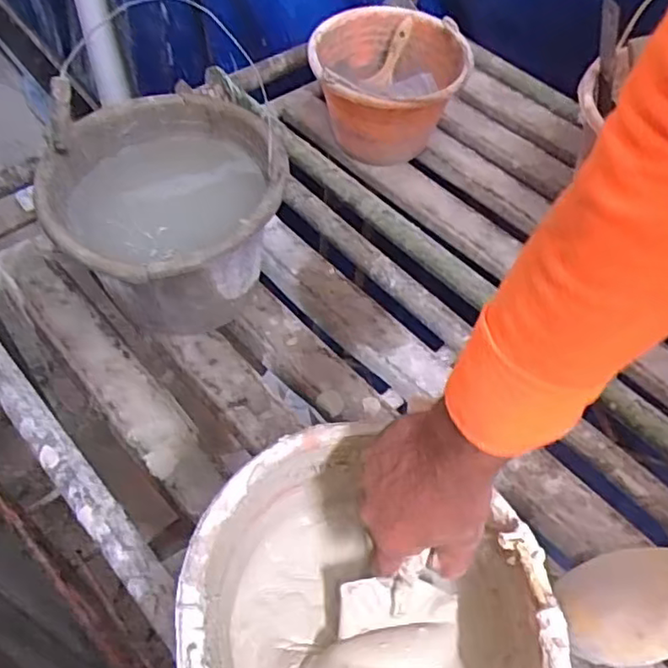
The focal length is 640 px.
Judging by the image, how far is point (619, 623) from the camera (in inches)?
23.84

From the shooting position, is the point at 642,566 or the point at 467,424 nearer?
the point at 467,424

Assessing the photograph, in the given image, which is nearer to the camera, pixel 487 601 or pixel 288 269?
pixel 487 601

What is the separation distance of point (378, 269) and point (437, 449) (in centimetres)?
53.3

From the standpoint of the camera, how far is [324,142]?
3.676 ft

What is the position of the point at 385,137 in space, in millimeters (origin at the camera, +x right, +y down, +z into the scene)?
(83, -313, 1018)

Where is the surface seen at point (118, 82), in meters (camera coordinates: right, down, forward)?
(-0.829, -0.969, 2.453)

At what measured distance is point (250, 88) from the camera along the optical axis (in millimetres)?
1233

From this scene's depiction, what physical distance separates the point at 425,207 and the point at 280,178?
355 millimetres

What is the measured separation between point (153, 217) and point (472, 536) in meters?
0.560

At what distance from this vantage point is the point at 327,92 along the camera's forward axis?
964 millimetres

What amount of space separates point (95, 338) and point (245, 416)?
23.5 cm

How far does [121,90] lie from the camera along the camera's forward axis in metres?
2.514

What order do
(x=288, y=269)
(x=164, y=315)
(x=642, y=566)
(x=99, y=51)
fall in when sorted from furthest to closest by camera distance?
(x=99, y=51)
(x=288, y=269)
(x=164, y=315)
(x=642, y=566)

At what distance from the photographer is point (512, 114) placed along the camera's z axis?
116.4cm

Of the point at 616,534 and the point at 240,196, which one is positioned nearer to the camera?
the point at 616,534

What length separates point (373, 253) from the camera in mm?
944

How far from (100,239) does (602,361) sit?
65.6 cm

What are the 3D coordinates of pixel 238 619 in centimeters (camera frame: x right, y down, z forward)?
(-8.0, 23.8, 53.1)

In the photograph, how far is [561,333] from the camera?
336 mm

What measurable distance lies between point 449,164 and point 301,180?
9.77 inches

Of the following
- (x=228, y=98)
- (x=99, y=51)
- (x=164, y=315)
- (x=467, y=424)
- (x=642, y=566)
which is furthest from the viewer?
(x=99, y=51)

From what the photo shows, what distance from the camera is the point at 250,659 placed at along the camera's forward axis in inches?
20.35
